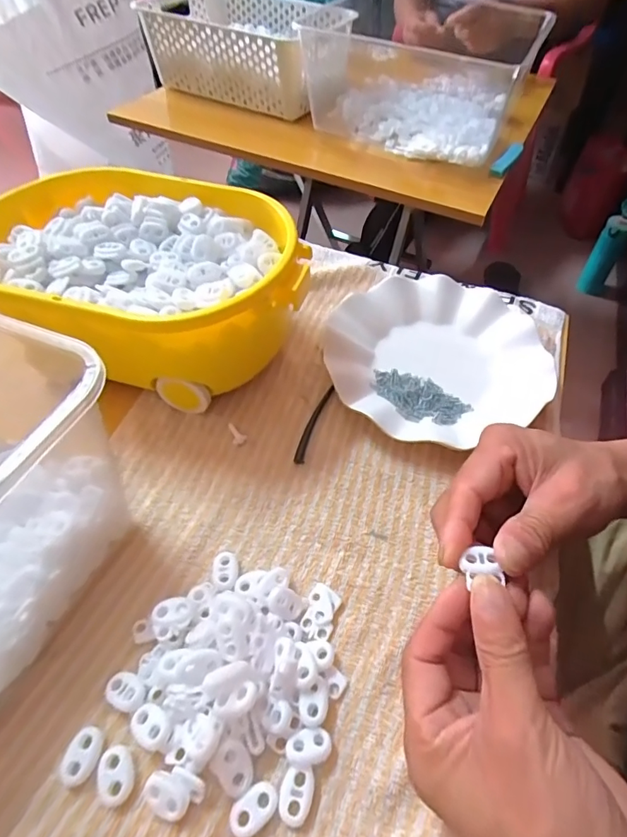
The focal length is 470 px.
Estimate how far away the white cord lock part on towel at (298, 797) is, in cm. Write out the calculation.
Endpoints: (298, 767), (293, 828)
Real span ≈ 2.9 cm
Apparent span = sqrt((298 - 293)^2 + (828 - 767)^2) = 61 px
Distance = focal length * real span / apparent span = 470 * 2.9 / 61 = 22.3 cm
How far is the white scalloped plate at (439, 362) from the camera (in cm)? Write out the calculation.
Endpoints: (322, 359), (555, 360)
Real span ≈ 19.7 cm
Apparent span = sqrt((555 - 322)^2 + (360 - 359)^2) = 233 px
Distance = focal length * real span / apparent span = 470 * 19.7 / 233 = 39.7 cm
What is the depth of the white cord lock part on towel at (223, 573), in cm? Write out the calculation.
Endpoints: (224, 551), (224, 590)
Real span ≈ 2.4 cm
Apparent span = 590 - 551 = 39 px
Distance = focal length * real span / apparent span = 470 * 2.4 / 39 = 28.9 cm
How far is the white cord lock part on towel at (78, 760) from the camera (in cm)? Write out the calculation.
Endpoints: (96, 727), (66, 787)
Real span ≈ 3.3 cm
Apparent span = sqrt((96 - 66)^2 + (787 - 727)^2) = 67 px
Distance = focal length * real span / apparent span = 470 * 3.3 / 67 = 23.1 cm
